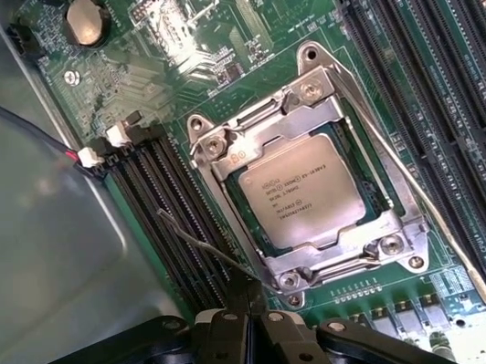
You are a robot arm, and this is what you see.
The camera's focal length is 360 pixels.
width (the coin battery at pixel (x=85, y=20)): 0.9 inches.
the coin battery at pixel (x=85, y=20) depth: 6.4 inches.
viewer distance to the cpu at pixel (x=309, y=195): 5.8 inches.
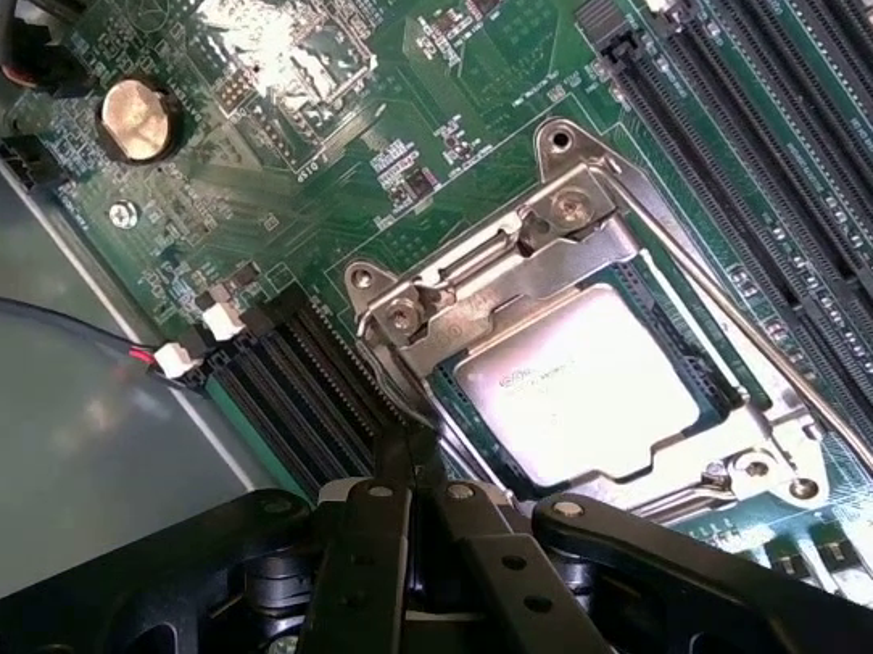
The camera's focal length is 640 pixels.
width (the cpu at pixel (x=585, y=389)): 1.7 inches.
the chip at pixel (x=279, y=37) depth: 5.8 inches.
viewer distance to the round coin battery at pixel (x=140, y=121): 6.3 inches.
